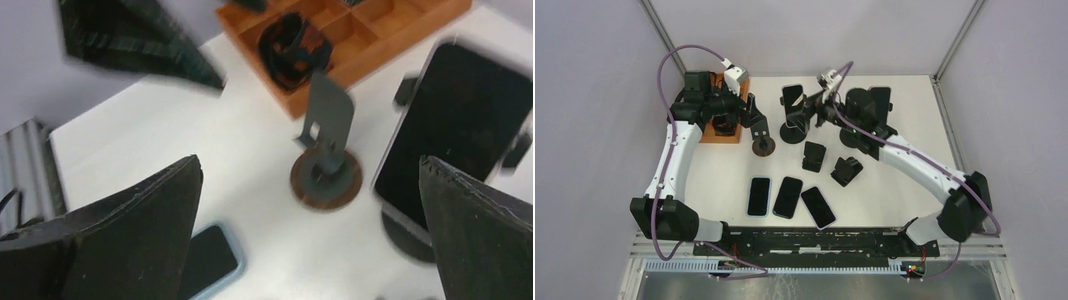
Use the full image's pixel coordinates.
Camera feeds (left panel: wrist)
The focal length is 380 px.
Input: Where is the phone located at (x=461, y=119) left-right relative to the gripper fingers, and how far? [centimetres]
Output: That's 10.1 centimetres to the right.
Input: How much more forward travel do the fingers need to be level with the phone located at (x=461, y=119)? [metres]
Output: 0.080 metres in the pointing direction.
